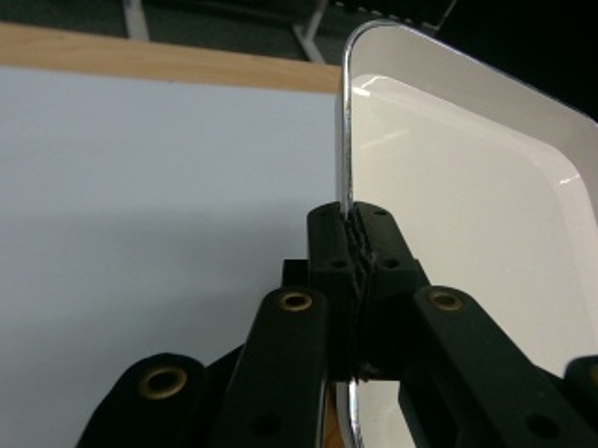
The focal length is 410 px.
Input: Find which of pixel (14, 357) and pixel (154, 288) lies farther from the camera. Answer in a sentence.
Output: Of pixel (14, 357) and pixel (154, 288), the camera is farther from pixel (154, 288).
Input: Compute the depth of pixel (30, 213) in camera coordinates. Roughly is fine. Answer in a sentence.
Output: Judging by eye, pixel (30, 213) is 25 cm from the camera.
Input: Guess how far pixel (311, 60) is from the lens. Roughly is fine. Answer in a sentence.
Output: Judging by eye, pixel (311, 60) is 172 cm from the camera.
